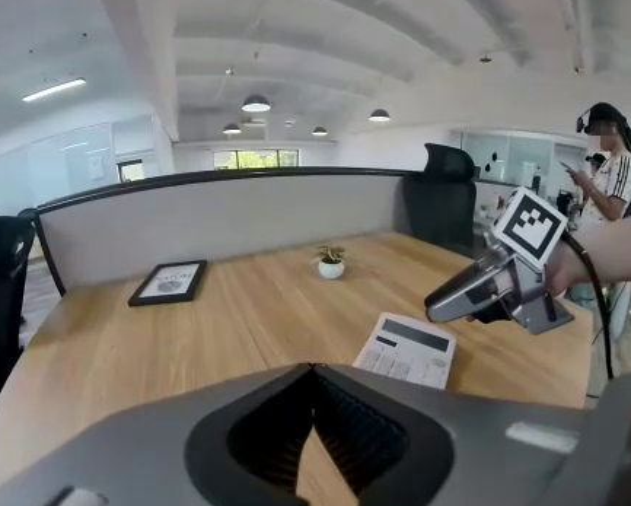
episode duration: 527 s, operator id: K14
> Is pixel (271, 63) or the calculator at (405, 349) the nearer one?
The calculator at (405, 349).
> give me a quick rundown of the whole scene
It's a bright office with a wooden desk holding a framed picture, a small potted plant and a calculator, with a grey partition behind it. A hand-held gripper with a black-and-white square marker reaches in from the right, and part of another gripper fills the bottom of the view. Someone in a dark cap and white top stands in the background on the right, looking at a handheld device.
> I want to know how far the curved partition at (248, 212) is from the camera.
The curved partition at (248, 212) sits about 0.664 m away.
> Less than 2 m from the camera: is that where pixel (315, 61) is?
no
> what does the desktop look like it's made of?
Light wood or wood laminate
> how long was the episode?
527 s
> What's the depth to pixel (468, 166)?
Around 0.957 m.
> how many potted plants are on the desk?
Just one
